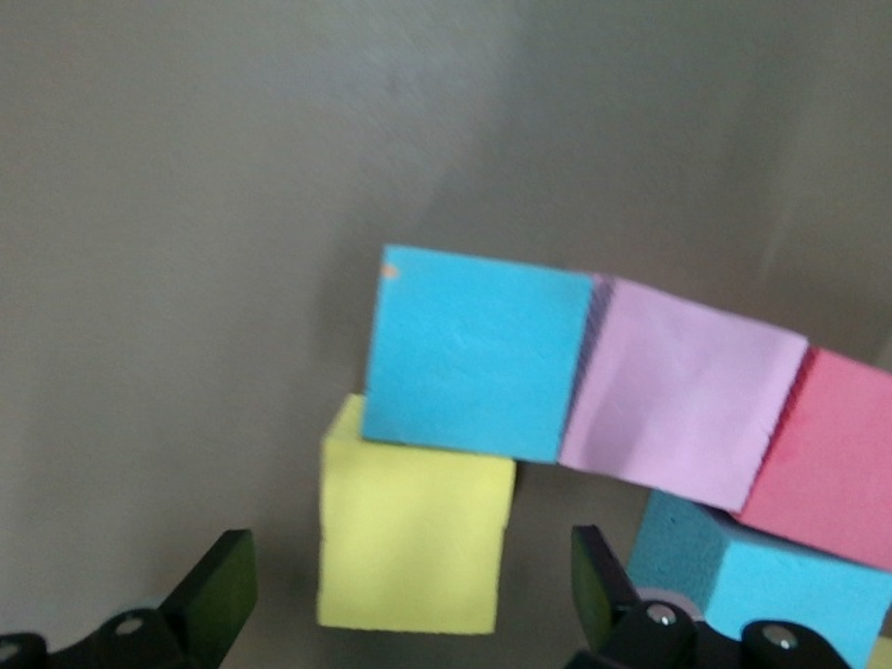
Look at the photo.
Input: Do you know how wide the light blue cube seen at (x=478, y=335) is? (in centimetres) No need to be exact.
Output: My estimate is 6 centimetres.
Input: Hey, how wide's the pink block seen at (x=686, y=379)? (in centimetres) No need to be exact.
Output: Looks like 6 centimetres.
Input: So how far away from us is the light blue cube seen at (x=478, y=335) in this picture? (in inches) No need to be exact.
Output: 6 inches, roughly.
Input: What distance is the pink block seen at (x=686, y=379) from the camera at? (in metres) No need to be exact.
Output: Close to 0.16 metres.
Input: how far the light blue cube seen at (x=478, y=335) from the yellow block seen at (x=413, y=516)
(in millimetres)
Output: They're about 59 millimetres apart.
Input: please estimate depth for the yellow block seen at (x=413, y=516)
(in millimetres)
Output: Its depth is about 165 millimetres.
